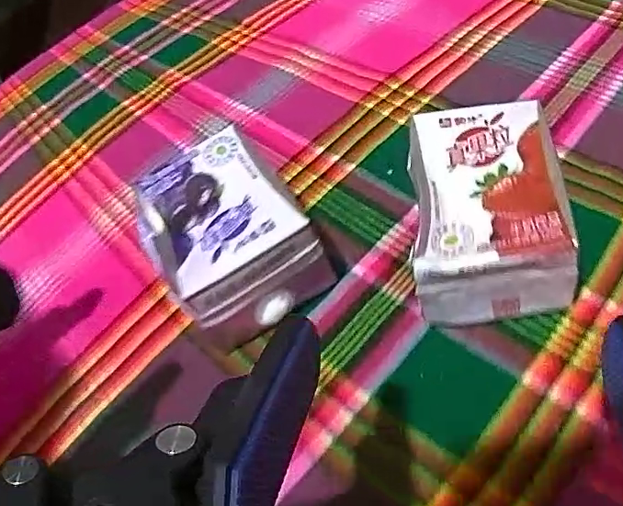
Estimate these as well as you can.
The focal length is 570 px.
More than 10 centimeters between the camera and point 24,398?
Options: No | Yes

Yes

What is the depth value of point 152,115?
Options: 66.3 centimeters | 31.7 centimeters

31.7 centimeters

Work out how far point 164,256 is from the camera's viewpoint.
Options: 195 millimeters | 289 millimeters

195 millimeters

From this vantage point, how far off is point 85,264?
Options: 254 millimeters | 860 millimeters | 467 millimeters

254 millimeters

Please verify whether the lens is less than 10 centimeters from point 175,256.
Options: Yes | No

No

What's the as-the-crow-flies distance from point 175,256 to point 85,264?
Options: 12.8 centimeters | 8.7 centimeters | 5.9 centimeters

8.7 centimeters

